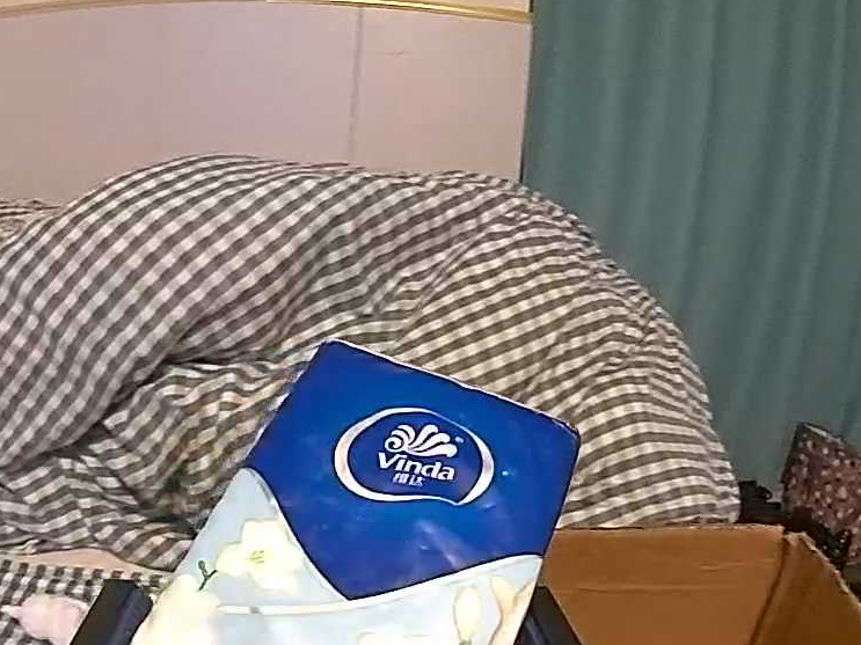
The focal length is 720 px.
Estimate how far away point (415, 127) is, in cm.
130.4
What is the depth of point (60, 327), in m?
0.55
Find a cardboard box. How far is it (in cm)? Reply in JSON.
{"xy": [731, 623], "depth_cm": 43.9}
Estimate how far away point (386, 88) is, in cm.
127.1
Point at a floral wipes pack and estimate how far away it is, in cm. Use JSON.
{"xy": [338, 623], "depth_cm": 10.0}
